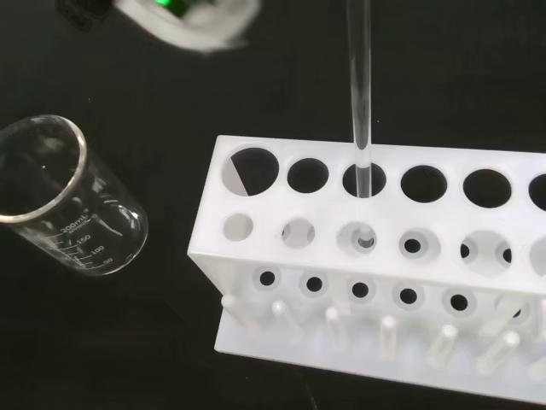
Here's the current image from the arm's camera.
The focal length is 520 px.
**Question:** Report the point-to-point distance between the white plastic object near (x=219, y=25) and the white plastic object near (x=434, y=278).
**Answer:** Roughly 12.0 in.

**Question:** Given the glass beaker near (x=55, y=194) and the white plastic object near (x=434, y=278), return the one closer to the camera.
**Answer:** The white plastic object.

